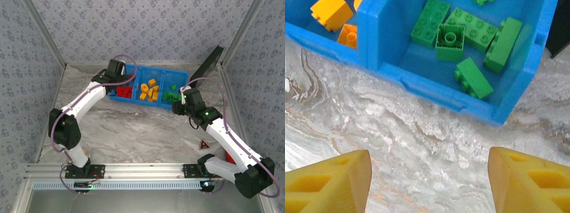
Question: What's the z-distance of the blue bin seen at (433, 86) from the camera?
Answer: 23.9 cm.

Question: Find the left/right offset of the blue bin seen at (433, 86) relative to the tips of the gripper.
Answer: Right by 0.5 cm.

